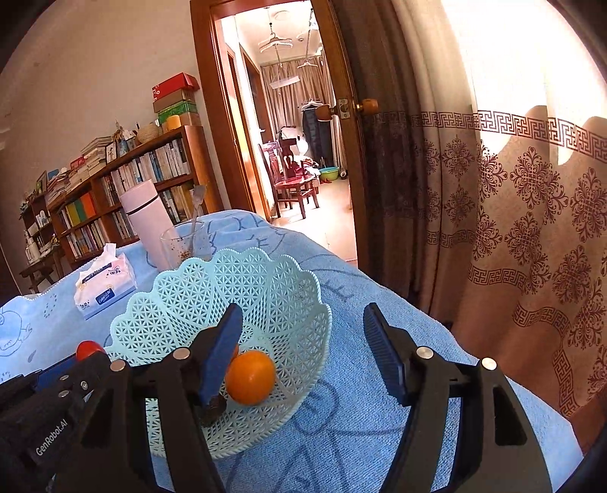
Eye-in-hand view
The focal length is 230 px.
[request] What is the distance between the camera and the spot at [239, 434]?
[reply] Approximately 10.8 centimeters.
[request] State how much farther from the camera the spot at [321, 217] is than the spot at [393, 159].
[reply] Approximately 182.2 centimeters.
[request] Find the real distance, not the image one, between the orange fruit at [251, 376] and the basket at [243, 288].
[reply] Approximately 11.6 centimeters.
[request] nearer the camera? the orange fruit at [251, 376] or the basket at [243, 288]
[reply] The orange fruit.
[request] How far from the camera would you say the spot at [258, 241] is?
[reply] Approximately 37.3 centimeters.
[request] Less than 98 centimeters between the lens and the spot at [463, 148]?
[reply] Yep.
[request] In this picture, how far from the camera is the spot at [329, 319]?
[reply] Approximately 14.8 centimeters.
